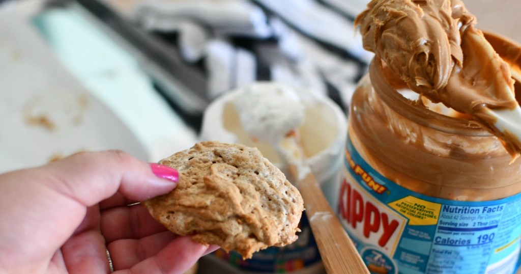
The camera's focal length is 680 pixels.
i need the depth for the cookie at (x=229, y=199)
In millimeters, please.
~287 millimeters
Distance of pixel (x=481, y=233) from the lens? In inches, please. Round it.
~12 inches
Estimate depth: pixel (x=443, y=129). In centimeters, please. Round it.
~30 centimeters
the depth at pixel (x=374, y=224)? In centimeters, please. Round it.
~34 centimeters
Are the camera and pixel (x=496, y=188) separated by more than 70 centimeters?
No
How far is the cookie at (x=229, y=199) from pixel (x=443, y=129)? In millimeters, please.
~100 millimeters
